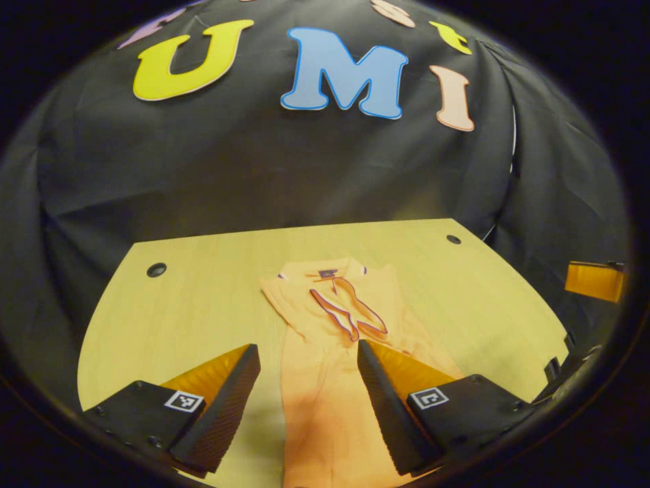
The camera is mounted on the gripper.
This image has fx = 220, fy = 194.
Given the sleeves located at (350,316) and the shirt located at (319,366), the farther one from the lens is the sleeves.
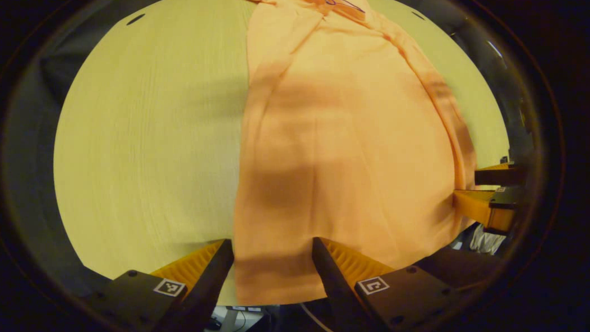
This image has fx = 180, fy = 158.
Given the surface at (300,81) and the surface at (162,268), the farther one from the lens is the surface at (300,81).
